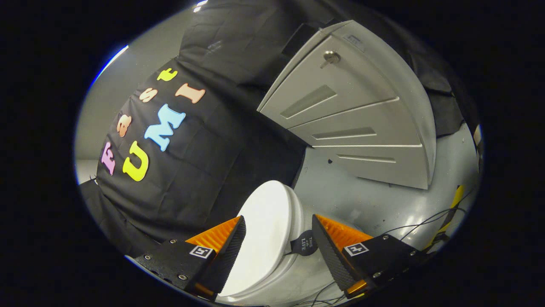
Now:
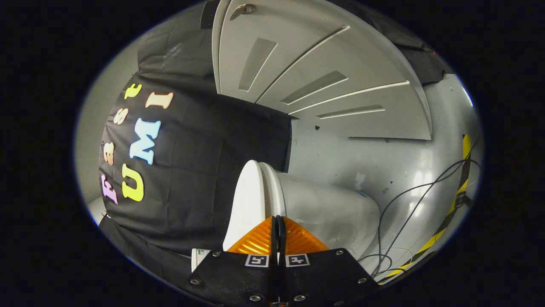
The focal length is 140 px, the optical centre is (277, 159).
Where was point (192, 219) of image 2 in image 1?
[183, 214]
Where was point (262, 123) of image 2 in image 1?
[281, 143]
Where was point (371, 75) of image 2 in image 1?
[394, 137]
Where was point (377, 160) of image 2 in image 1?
[377, 200]
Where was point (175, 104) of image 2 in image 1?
[204, 102]
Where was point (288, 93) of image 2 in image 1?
[322, 131]
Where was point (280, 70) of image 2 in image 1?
[326, 114]
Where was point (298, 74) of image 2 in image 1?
[338, 121]
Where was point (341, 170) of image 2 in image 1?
[342, 203]
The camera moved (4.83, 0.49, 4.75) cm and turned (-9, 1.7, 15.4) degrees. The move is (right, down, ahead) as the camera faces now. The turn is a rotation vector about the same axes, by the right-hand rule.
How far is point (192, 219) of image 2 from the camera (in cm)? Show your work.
Same point in image 1: (183, 214)
Lens distortion: too large to triangulate
Estimated depth ≈ 84.3 cm
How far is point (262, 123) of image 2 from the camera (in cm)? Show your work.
Same point in image 1: (281, 143)
Lens distortion: too large to triangulate
Estimated depth ≈ 108.5 cm
